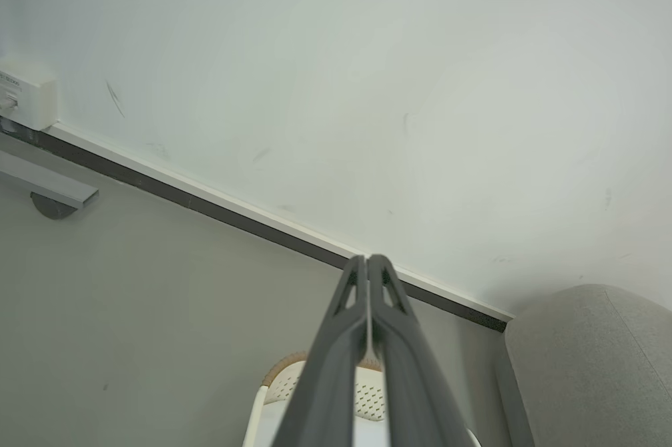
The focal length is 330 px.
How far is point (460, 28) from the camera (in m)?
0.468
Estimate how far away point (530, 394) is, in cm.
59.7
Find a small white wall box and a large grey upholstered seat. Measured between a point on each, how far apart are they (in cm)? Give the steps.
Small white wall box: pixel (20, 79), depth: about 49.7 cm
Large grey upholstered seat: pixel (616, 399), depth: about 46.8 cm
Gap across the image: about 106.0 cm
Depth gap = 49.7 - 46.8 = 2.9 cm
Total distance = sqrt(gap across the image^2 + depth gap^2) = sqrt(106.0^2 + 2.9^2) = 106.0 cm
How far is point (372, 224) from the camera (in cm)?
70.3
